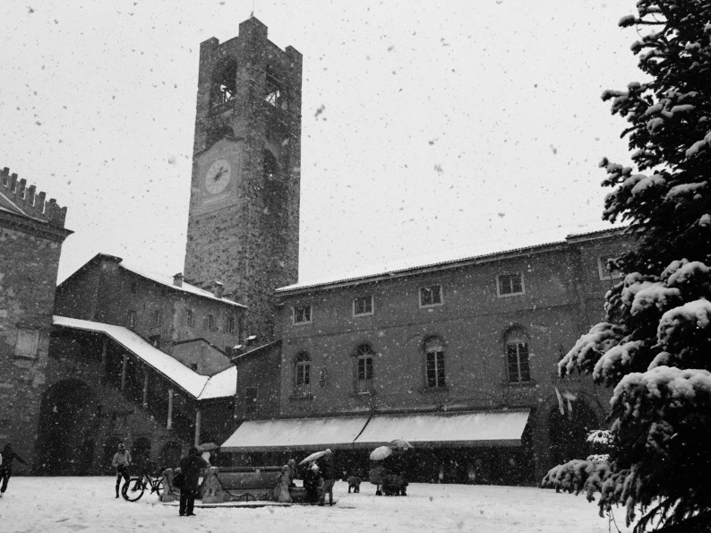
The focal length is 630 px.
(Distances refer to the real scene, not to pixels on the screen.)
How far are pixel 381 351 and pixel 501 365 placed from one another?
5.38 metres

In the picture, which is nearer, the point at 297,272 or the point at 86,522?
the point at 86,522

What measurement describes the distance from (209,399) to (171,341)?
6.14 metres

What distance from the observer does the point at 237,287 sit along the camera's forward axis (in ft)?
138

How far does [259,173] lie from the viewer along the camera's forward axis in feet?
151

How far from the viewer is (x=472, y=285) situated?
25625 mm

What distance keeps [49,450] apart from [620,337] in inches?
1232

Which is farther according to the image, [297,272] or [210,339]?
[297,272]

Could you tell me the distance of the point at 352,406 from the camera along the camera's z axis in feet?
88.3

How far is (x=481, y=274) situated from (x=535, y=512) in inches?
513

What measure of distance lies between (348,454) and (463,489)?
21.8ft

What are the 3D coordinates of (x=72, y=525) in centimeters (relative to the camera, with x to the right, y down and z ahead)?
(-446, 409, 988)

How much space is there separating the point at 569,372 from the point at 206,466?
9036 mm

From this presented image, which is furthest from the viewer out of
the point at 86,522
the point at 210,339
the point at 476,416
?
the point at 210,339

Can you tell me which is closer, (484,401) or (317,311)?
(484,401)

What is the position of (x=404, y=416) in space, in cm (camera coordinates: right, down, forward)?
(197, 603, 2519)

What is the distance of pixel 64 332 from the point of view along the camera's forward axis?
103ft

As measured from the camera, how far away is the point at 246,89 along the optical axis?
46812 millimetres

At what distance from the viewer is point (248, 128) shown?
150 feet

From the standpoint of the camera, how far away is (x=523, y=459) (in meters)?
22.6

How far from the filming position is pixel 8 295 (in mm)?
28828

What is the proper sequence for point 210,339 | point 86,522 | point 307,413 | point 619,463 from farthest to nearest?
1. point 210,339
2. point 307,413
3. point 86,522
4. point 619,463

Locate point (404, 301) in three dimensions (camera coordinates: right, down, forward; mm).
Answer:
(2117, 1515, 27109)
